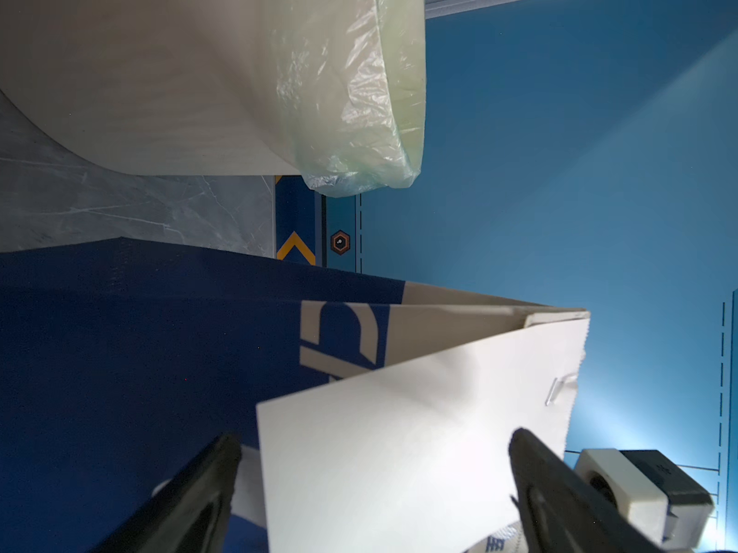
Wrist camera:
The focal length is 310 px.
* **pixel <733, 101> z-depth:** 452 millimeters
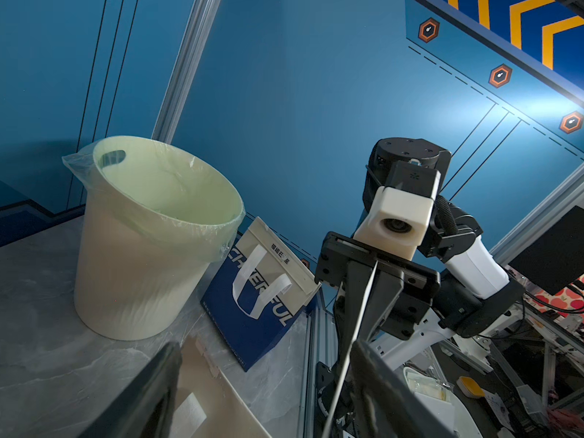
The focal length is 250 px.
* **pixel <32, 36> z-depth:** 338 millimeters
